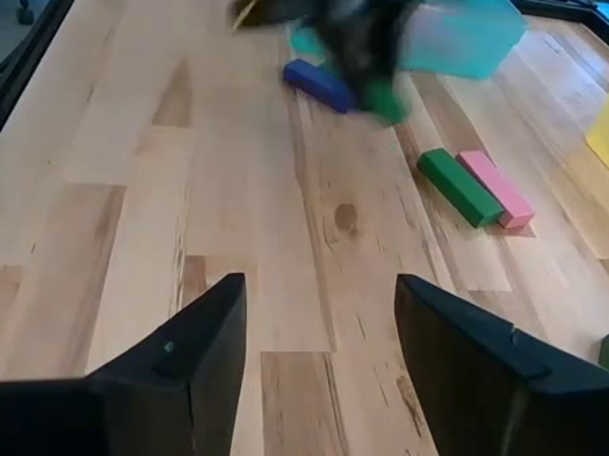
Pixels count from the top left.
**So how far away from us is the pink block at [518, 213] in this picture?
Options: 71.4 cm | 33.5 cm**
33.5 cm

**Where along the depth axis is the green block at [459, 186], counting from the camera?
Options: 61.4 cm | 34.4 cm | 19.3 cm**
34.4 cm

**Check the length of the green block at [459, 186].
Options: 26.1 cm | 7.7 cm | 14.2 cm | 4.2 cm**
7.7 cm

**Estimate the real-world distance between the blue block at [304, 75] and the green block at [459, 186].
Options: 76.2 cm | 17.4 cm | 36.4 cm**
17.4 cm

